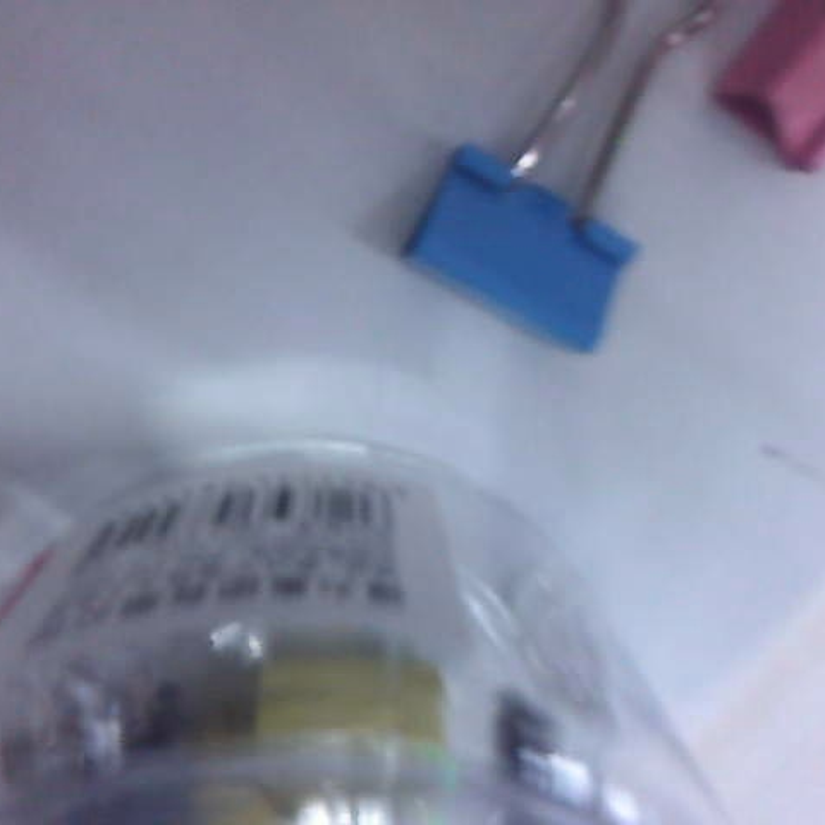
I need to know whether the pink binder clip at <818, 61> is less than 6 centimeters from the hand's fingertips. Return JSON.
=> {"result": false}
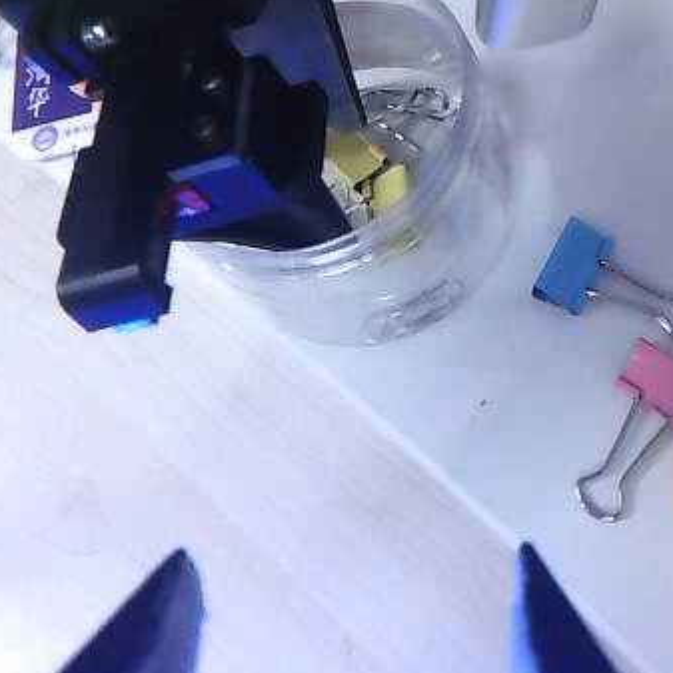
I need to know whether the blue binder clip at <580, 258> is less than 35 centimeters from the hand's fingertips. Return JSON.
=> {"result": true}
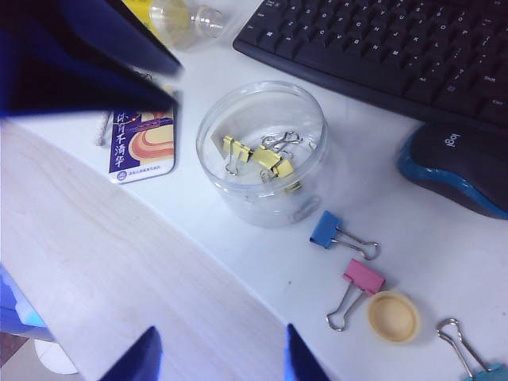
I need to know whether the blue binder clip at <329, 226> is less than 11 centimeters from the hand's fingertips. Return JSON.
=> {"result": false}
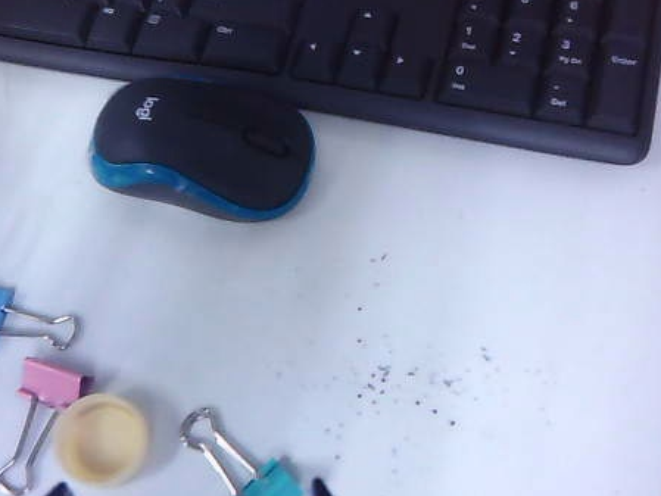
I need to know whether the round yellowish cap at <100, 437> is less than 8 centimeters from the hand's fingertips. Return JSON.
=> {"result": false}
